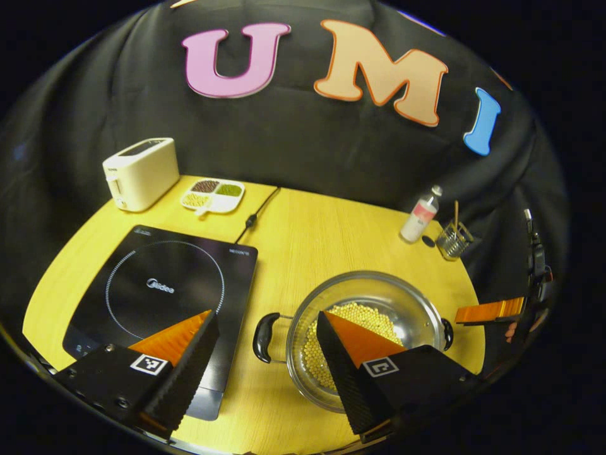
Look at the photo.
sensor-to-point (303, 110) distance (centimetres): 42.0
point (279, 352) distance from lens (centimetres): 24.5
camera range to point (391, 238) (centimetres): 50.9
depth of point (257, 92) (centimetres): 38.4
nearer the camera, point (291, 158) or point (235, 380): point (235, 380)
